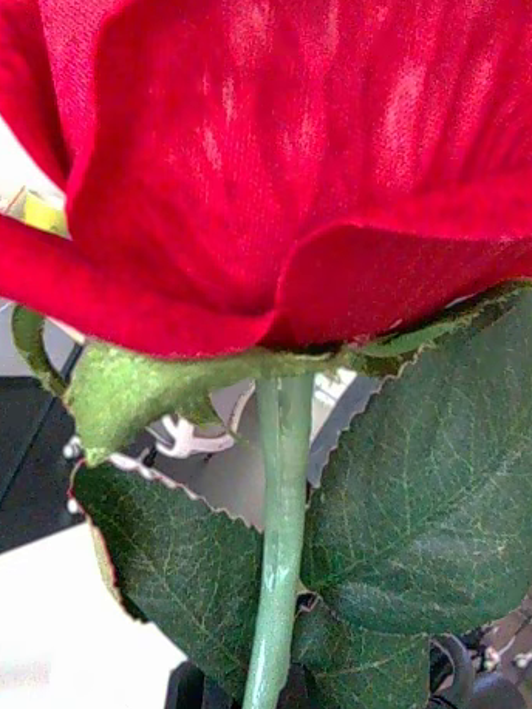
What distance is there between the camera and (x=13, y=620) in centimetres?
71.4

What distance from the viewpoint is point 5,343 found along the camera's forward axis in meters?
2.83

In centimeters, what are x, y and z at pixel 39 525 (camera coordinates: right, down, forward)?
(-83.4, 63.3, 217.9)

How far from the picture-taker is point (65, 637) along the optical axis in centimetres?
73.6

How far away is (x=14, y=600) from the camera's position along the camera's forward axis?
0.74 metres

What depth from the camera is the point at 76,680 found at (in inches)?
24.96

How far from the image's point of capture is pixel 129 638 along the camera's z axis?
2.457 ft

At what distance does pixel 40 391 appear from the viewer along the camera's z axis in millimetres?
3144

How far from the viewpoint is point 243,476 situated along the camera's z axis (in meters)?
3.59

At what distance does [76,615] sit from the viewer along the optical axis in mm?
779
